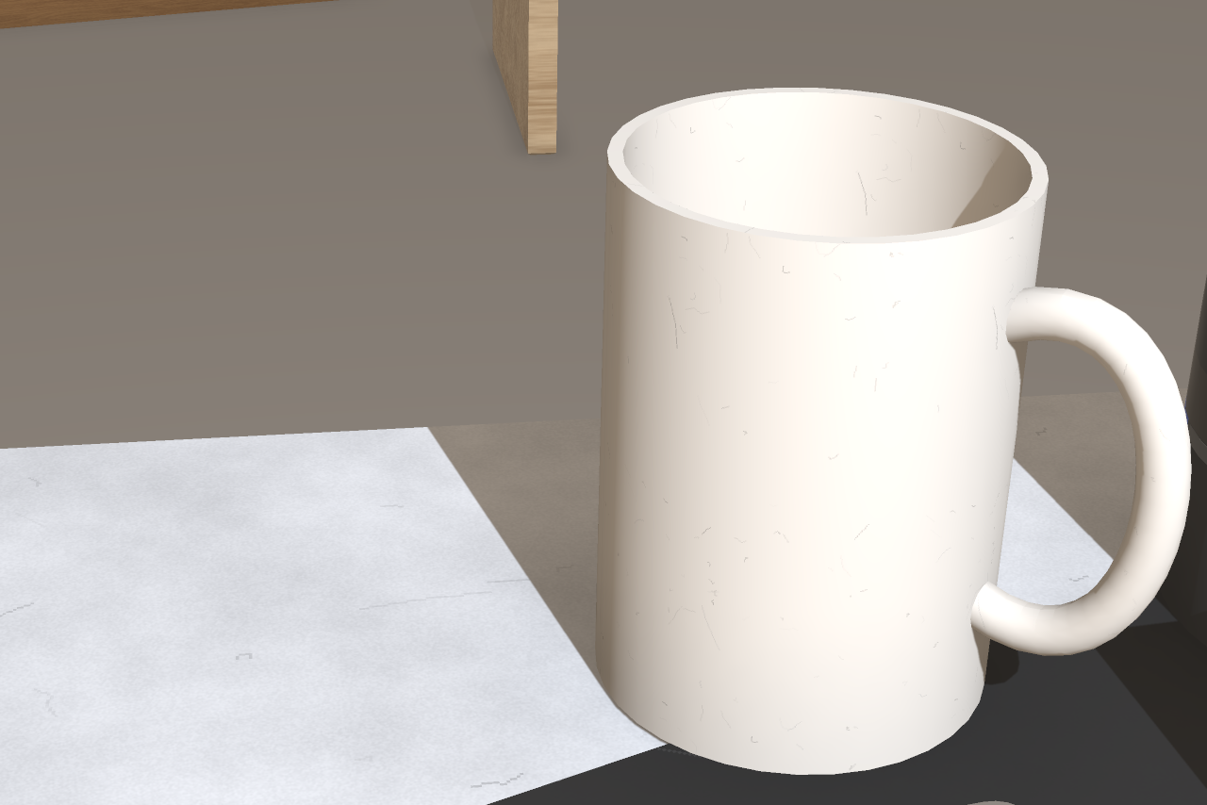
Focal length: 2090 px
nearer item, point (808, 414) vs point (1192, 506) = point (808, 414)
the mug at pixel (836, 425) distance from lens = 0.38 m
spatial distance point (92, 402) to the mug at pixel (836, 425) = 2.07 m
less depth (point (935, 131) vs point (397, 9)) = point (935, 131)
